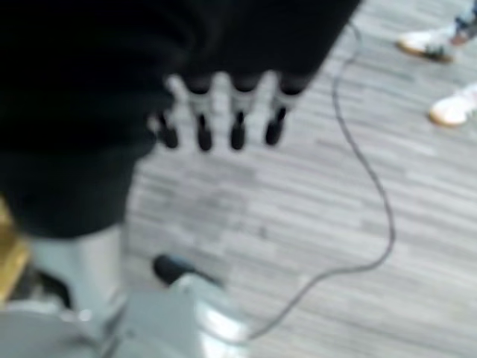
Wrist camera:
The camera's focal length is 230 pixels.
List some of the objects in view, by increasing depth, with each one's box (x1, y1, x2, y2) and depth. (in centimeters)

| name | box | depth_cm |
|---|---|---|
| white sneaker | [429, 83, 477, 127] | 84.6 |
| white sneaker | [397, 27, 456, 62] | 99.0 |

